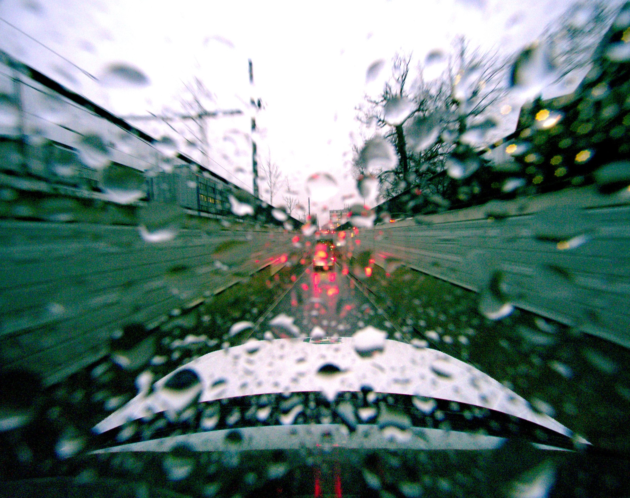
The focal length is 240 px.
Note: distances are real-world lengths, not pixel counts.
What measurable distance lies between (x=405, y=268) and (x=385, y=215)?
156 inches

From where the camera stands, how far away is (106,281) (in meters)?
2.31

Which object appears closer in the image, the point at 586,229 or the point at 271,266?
the point at 586,229

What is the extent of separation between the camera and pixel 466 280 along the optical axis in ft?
14.7

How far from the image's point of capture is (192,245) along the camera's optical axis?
12.7 feet

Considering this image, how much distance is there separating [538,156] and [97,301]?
212 inches

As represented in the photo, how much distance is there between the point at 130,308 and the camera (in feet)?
8.42

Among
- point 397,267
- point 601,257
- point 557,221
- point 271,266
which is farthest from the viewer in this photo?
point 271,266

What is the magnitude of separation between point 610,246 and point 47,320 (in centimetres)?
487

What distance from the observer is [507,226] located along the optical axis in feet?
11.3

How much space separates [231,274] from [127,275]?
2943 mm

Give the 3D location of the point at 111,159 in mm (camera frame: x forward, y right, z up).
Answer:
(2674, -2361, 988)

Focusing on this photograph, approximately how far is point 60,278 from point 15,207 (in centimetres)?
58

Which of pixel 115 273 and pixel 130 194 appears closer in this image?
pixel 115 273

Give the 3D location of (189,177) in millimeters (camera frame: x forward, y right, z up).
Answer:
(4293, -2358, 1254)

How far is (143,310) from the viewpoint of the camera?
109 inches

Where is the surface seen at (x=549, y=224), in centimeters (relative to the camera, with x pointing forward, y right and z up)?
(279, 273, 27)

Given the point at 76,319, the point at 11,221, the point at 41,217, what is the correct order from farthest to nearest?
the point at 76,319 > the point at 41,217 > the point at 11,221

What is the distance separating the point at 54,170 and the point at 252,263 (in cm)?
513

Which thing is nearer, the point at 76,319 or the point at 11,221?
the point at 11,221

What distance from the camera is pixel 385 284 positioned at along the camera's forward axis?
1030 cm

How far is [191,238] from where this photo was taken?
152 inches

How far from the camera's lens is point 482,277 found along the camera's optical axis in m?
4.01
